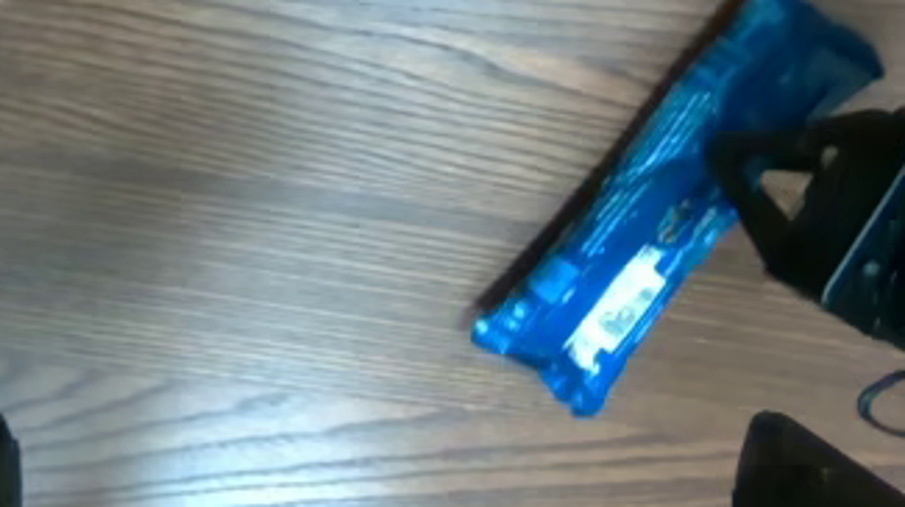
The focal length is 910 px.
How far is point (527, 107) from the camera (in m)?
0.383
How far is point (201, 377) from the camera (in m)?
0.386
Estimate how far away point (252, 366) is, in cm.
38.8
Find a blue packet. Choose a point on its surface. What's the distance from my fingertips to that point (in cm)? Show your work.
Where the fingertips would meet: pixel (355, 464), depth: about 9.5 cm
Blue packet: pixel (783, 62), depth: about 37.1 cm
Ahead = object depth - fingertip depth = 37.1 - 9.5 = 27.6 cm
Right of the fingertips: about 17.3 cm
Down from the fingertips: about -6.7 cm
Distance = sqrt(ahead^2 + right^2 + down^2) = sqrt(27.6^2 + 17.3^2 + (-6.7)^2) = 33.3 cm
